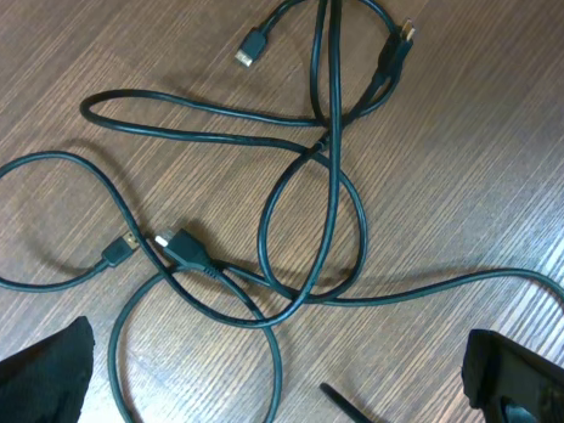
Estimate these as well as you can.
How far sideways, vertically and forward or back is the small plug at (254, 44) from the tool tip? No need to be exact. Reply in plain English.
The gripper-frame move from the fingertips to the small plug at (254, 44) is 1 inch left, 2 inches up and 10 inches forward.

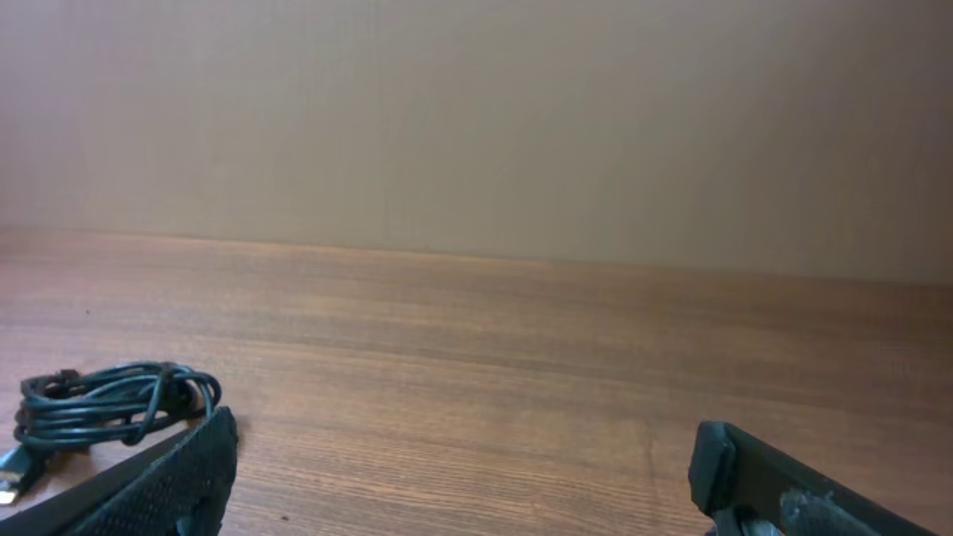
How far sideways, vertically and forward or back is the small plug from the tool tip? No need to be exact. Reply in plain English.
The gripper-frame move from the fingertips to the small plug is 12 inches left, 7 inches down and 6 inches forward.

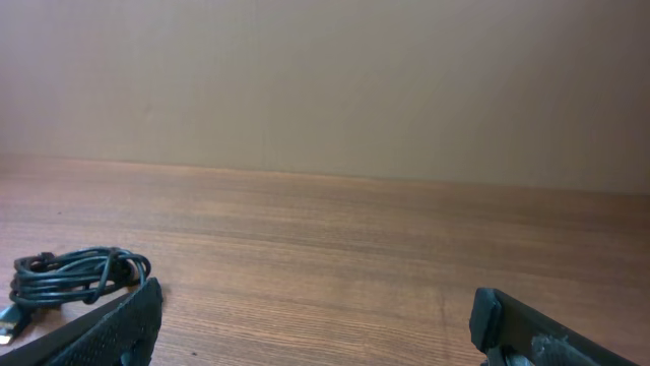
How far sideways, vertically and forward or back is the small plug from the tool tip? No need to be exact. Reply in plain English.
The gripper-frame move from the fingertips to the small plug is 11 inches left, 7 inches down and 6 inches forward.

